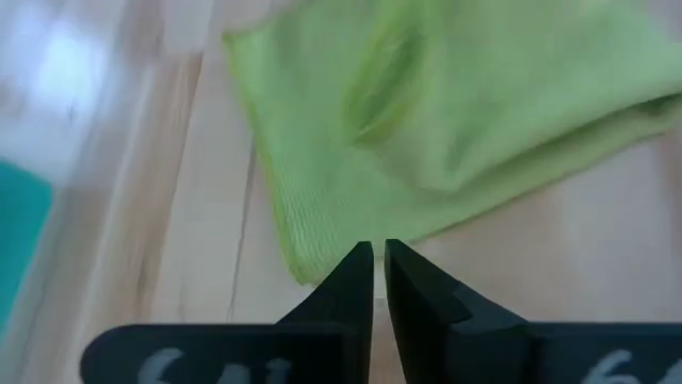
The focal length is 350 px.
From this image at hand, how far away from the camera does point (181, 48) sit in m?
0.221

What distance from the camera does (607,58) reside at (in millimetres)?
130

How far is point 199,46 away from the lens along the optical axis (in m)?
0.216

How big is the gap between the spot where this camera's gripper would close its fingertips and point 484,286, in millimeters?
44

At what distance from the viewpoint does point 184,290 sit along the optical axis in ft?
0.527

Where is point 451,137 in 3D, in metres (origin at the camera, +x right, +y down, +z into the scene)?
(0.042, -0.023, 0.136)

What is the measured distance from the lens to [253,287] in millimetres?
151

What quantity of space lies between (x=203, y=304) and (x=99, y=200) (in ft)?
0.326

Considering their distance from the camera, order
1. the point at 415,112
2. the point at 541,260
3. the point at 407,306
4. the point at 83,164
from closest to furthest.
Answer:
the point at 407,306, the point at 541,260, the point at 415,112, the point at 83,164

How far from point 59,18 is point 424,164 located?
0.331 metres

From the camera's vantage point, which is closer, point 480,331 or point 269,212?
point 480,331

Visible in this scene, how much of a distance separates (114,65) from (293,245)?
0.653 feet

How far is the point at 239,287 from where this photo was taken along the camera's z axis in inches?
6.01

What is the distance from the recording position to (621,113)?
12.7 centimetres

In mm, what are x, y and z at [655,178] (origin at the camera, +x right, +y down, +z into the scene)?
(110, -6, 120)

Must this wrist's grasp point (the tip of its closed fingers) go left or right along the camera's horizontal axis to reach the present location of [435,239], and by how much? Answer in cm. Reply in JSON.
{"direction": "right", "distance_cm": 2.5}

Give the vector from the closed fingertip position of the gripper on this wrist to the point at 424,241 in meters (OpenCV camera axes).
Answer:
(0.021, -0.001, 0.024)

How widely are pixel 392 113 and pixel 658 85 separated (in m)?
0.095

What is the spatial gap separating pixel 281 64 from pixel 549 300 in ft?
0.528

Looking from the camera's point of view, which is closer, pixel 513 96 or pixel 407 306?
pixel 407 306

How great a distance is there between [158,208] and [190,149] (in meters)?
0.035

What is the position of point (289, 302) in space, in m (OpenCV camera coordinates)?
(-0.023, 0.045, 0.144)

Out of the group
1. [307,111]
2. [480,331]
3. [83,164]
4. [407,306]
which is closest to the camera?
[480,331]

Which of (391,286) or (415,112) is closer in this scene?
(391,286)

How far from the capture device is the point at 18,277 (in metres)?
0.190

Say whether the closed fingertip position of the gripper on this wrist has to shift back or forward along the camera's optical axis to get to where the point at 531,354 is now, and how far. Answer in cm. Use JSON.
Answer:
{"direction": "back", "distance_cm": 7.4}

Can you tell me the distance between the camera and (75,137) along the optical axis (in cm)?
22.3
